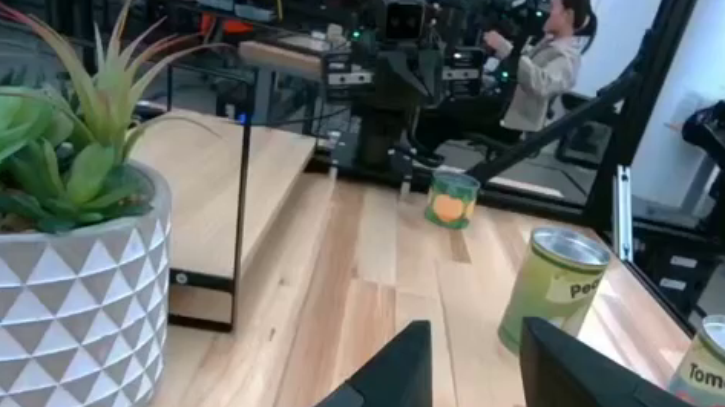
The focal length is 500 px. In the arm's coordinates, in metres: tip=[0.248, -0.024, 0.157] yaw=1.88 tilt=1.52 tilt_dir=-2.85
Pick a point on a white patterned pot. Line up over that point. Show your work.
White patterned pot: at (51, 312)
Where the gripper would land: below the image
Gap right in the image: about -0.153 m
Gap up in the image: about 0.084 m
Image right, in the arm's axes = (cos(yaw), sin(yaw)) = (cos(1.88), sin(1.88)) = (-0.304, 0.953)
Image up, in the arm's axes = (-sin(yaw), cos(yaw)) = (-0.953, -0.304)
Move = gap right * image right + gap up * image up = -0.153 * (-0.304, 0.953) + 0.084 * (-0.953, -0.304) = (-0.034, -0.171) m
New position = tip + move = (0.248, -0.024) + (-0.034, -0.171) = (0.214, -0.195) m
Distance to move = sqrt((-0.034)^2 + (-0.171)^2) = 0.174 m
Lined up already (within 0.02 m)? 0.174 >= 0.02, so no
